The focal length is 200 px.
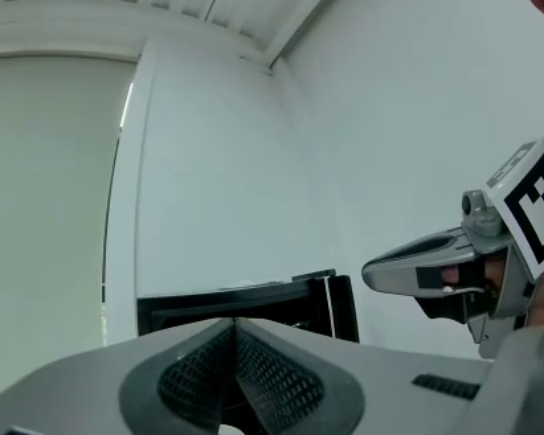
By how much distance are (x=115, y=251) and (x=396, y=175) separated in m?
1.292

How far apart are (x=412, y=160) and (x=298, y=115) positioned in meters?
0.840

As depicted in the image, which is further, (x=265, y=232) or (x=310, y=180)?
(x=310, y=180)

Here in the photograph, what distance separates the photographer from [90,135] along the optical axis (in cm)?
75.6

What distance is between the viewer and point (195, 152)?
36.41 inches

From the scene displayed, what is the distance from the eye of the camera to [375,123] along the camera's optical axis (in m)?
1.012

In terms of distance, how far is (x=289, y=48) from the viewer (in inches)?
57.18

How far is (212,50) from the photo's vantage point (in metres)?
1.348

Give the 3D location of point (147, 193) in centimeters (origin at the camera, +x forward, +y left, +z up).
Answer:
(74.2, 52.6, 10.6)

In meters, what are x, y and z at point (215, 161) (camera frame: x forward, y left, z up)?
(0.970, 0.285, 0.289)

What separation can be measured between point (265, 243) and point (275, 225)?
0.125 meters

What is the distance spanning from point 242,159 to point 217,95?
514 millimetres

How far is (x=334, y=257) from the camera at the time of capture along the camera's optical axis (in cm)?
115.9

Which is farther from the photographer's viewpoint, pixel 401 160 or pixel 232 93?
pixel 232 93

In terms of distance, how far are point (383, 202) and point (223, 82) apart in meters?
1.277

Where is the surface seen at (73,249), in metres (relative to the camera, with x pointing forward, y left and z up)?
(0.601, 0.854, -0.139)

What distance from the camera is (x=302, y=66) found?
136.1 centimetres

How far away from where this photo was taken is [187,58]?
1.152 metres

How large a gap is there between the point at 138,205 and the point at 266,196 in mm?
642

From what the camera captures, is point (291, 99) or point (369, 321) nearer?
point (369, 321)

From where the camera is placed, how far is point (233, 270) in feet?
2.794
